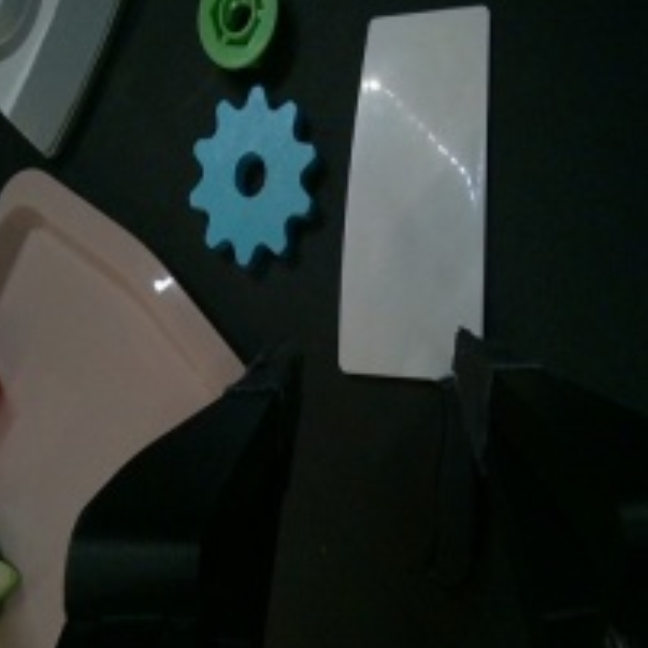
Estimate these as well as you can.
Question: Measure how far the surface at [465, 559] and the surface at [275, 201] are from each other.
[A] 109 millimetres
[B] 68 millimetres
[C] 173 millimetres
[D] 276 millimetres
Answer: [A]

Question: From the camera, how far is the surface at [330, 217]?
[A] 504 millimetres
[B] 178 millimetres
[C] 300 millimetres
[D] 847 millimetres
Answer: [B]

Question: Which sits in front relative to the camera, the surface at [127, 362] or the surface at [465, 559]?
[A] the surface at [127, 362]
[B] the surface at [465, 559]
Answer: [B]

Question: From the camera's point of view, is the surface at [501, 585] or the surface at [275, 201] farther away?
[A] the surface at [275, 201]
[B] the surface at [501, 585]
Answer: [A]

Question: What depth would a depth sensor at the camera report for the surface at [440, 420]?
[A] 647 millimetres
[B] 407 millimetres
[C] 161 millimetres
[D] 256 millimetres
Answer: [C]

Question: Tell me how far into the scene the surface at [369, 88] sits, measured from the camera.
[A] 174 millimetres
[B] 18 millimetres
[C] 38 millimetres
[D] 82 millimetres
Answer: [A]

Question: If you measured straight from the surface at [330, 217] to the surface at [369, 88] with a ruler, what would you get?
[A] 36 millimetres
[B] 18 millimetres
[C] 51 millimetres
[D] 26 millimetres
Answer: [A]

